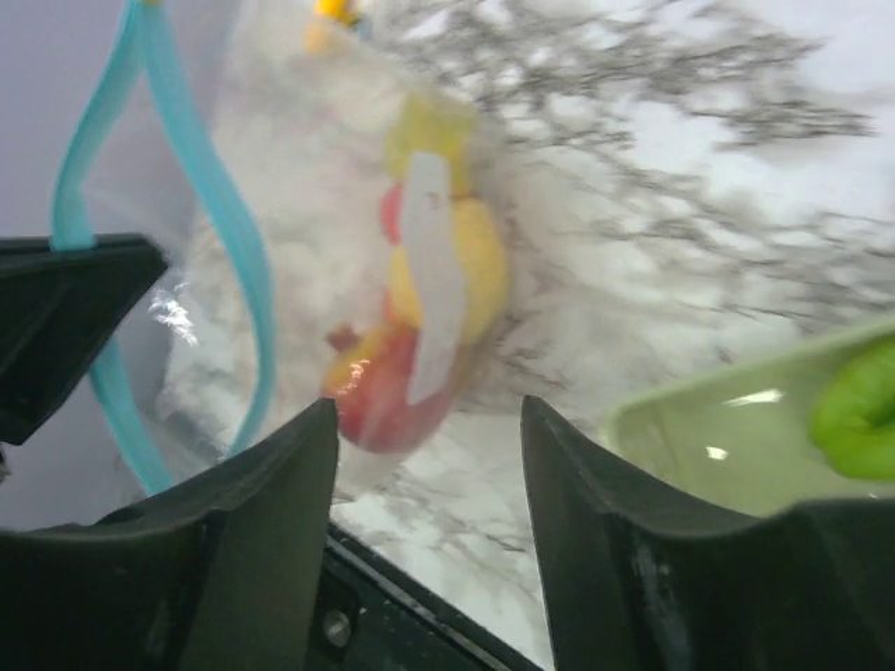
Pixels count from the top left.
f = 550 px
Q: To grab the red fruit at pixel (368,380), do I steer left or right?
A: Left.
Q: left or right of the gripper, the glossy yellow toy lemon at pixel (477,243)?
A: Right, as far as I can tell.
Q: Estimate the distance between the camera and the glossy yellow toy lemon at pixel (477,243). (Unit: millimetres)
A: It's about 304 millimeters away.
Q: Along the approach direction, how far must the gripper still advance to reach the red fruit at pixel (368,380)? (Unit: millimetres)
A: 90 millimeters.
